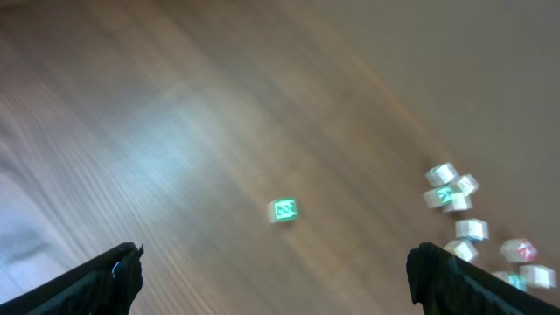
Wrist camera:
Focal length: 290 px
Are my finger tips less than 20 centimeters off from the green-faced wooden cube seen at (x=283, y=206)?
no
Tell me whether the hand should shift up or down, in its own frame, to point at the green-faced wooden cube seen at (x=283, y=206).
down
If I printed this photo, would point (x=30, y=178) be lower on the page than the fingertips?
no
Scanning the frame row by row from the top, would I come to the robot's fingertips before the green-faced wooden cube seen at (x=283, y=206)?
no
